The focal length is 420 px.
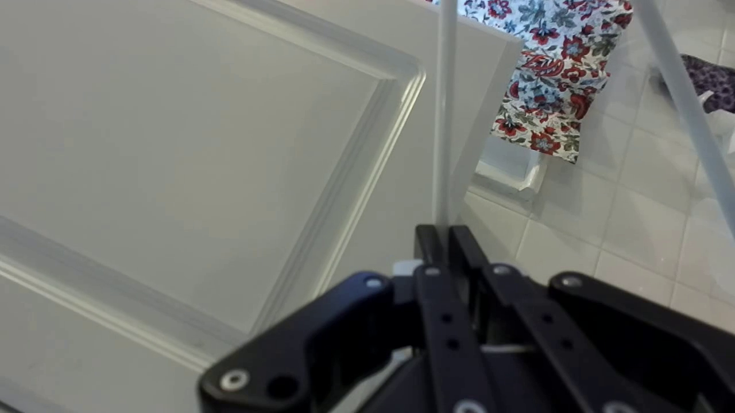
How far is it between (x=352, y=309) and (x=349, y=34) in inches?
10.66

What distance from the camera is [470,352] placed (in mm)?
86

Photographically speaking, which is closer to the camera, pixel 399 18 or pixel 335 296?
pixel 335 296

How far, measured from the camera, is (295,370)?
0.09m

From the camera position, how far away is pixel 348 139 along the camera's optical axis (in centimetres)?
30.2

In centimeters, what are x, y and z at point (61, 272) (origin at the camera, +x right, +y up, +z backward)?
(-19.0, -4.0, -26.0)

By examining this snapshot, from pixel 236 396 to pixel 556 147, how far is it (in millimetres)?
617

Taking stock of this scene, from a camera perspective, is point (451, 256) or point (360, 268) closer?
point (451, 256)

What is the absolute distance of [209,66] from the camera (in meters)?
0.31

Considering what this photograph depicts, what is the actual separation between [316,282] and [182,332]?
0.278ft

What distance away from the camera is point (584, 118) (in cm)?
68.9

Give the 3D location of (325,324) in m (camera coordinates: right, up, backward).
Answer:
(-0.011, -0.028, -0.101)

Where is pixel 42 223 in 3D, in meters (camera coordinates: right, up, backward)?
(-0.207, -0.011, -0.268)

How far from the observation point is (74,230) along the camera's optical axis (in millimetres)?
268

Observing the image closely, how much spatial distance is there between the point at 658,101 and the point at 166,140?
2.507 feet

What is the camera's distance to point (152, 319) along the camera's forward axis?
0.26m

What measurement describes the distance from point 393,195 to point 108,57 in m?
0.23

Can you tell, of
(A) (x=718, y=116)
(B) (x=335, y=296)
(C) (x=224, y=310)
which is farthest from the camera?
(A) (x=718, y=116)

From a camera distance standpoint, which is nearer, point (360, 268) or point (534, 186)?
point (360, 268)

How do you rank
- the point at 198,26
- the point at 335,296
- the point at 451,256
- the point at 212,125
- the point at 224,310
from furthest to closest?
the point at 198,26 > the point at 212,125 > the point at 224,310 > the point at 451,256 > the point at 335,296

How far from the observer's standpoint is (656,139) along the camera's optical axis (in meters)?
0.69

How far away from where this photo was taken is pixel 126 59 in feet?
1.00

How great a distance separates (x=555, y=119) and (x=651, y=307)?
590 millimetres
